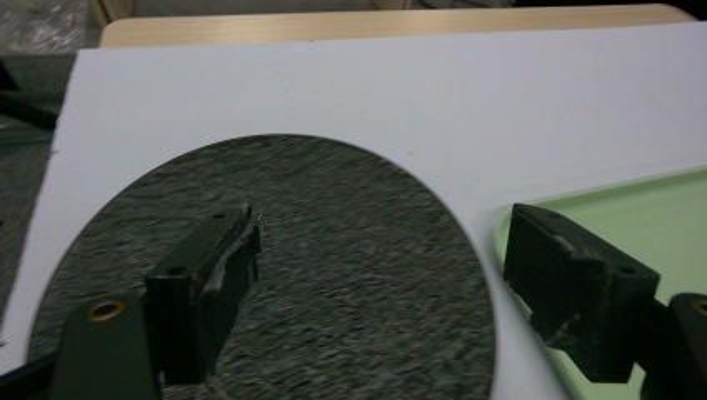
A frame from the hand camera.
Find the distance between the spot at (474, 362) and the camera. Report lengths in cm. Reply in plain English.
From the viewpoint of this photo, the spot at (474, 362) is 17.4 cm away.
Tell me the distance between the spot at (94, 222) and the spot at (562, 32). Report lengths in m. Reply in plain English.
The real-world distance between the spot at (94, 222) and the spot at (562, 32) is approximately 0.522 m.
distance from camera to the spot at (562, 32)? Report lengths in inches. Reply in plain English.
In camera coordinates, the spot at (562, 32) has a depth of 17.6 in.
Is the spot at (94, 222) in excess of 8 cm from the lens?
yes
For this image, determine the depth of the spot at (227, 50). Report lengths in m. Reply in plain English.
The camera sees the spot at (227, 50) at a depth of 0.343 m.
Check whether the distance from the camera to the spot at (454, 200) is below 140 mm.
no
